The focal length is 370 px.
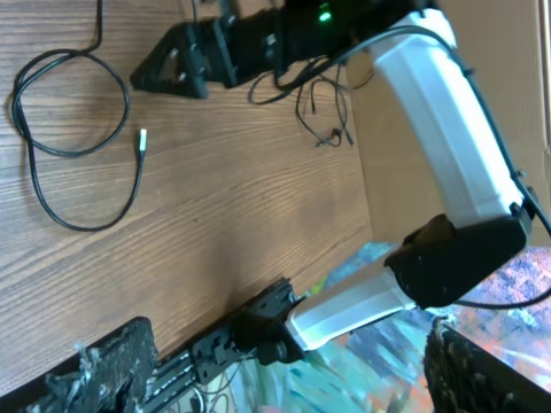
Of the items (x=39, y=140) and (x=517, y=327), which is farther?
(x=517, y=327)

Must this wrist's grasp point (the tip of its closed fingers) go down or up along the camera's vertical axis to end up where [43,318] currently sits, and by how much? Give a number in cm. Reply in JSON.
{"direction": "down", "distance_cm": 9.1}

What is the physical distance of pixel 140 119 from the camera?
0.525m

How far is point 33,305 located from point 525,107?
0.899m

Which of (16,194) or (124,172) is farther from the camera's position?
(124,172)

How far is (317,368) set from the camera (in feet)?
4.436

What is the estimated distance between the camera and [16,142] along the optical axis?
0.415 meters

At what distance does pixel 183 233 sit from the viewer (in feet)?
1.869

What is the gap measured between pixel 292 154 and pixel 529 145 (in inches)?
19.64

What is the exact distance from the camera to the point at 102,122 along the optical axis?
19.14 inches

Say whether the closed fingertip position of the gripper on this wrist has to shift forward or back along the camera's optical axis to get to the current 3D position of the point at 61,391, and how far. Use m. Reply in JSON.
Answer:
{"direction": "back", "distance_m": 0.034}

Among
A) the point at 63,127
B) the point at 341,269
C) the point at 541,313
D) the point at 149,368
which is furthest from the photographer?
the point at 341,269

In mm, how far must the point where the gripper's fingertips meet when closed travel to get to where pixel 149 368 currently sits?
37

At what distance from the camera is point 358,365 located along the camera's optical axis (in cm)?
122.3

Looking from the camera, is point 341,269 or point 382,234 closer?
point 382,234

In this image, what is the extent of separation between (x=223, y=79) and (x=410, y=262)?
0.826 feet

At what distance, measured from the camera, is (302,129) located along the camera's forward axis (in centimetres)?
81.0

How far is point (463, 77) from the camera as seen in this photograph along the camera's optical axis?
301 mm

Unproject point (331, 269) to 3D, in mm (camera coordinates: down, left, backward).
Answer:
(148, -132, -876)

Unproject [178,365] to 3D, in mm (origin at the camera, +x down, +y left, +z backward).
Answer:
(224, 135, -530)

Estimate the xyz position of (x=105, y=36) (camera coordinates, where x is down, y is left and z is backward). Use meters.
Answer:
(-0.221, 0.220, -0.493)

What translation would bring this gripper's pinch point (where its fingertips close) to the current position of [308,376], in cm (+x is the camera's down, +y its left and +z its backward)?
(60.8, -12.1, -130.0)

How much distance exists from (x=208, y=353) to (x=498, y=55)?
79.7 cm

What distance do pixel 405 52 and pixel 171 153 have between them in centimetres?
37.1

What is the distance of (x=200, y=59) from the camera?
13.60 inches

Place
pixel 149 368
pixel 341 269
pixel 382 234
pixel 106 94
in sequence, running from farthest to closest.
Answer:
1. pixel 341 269
2. pixel 382 234
3. pixel 106 94
4. pixel 149 368

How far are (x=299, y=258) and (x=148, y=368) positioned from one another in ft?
2.273
